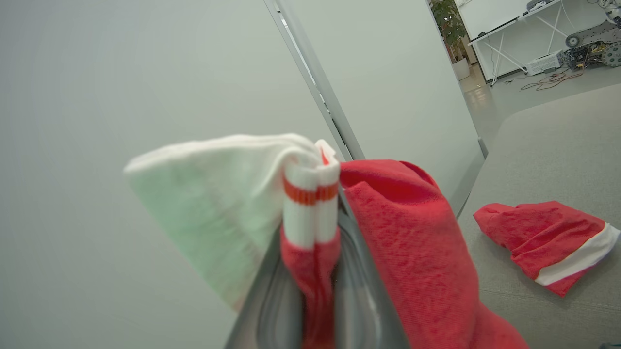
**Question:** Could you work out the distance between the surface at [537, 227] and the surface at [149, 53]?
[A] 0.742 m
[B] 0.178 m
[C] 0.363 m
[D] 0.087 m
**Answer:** [A]

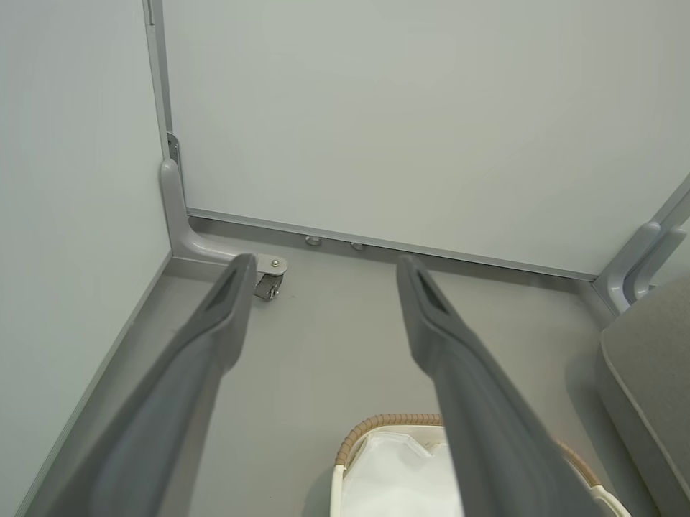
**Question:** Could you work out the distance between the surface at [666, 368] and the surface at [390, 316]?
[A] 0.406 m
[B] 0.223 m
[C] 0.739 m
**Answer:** [A]

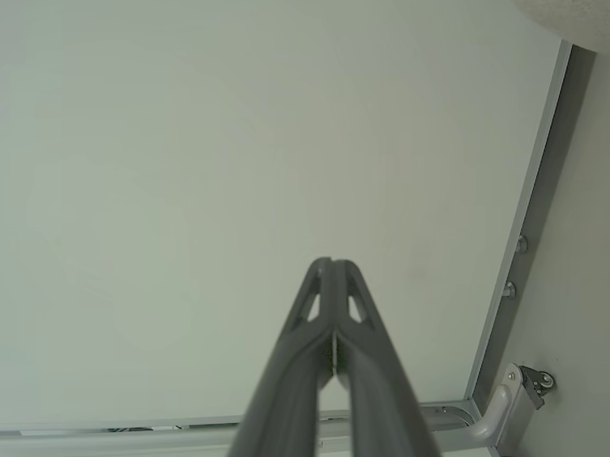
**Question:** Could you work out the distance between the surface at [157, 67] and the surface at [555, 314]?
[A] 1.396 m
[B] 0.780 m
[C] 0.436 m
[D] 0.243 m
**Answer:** [B]

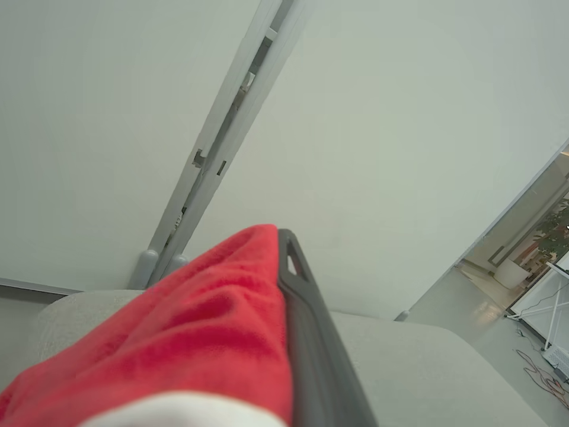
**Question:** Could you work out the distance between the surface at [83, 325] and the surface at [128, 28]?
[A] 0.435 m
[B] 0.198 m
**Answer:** [A]

